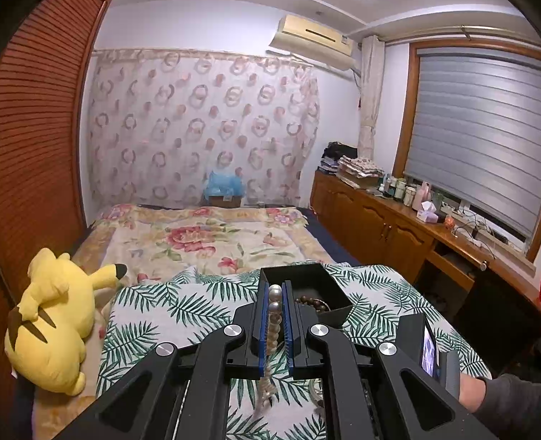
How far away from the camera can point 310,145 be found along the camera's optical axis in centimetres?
221.6

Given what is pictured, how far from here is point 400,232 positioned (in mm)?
1344

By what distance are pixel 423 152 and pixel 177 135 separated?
87.44 inches

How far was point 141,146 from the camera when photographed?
1693mm

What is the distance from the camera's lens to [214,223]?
1314 millimetres

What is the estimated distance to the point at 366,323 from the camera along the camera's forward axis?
0.36m

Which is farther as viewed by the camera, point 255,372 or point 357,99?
point 357,99

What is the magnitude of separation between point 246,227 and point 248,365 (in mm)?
1272

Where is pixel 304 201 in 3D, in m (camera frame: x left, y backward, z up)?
(-0.387, -2.482, 0.211)

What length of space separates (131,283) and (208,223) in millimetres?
657

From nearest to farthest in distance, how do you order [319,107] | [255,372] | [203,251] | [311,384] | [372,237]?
[255,372] → [311,384] → [203,251] → [372,237] → [319,107]

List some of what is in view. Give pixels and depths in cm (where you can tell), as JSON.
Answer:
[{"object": "yellow plush toy", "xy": [51, 322]}, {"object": "wooden cabinet", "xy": [401, 236], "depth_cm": 133.7}, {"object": "pearl necklace", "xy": [275, 304]}, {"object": "bed", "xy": [204, 236], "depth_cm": 115.5}]

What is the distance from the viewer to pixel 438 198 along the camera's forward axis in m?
1.33

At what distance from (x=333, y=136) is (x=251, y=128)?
3.003 ft

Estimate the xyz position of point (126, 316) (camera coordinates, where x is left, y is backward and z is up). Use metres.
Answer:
(0.246, -0.287, -0.159)

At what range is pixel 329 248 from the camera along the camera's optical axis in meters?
1.25

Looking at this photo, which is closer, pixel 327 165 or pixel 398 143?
pixel 398 143

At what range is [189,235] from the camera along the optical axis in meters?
1.15
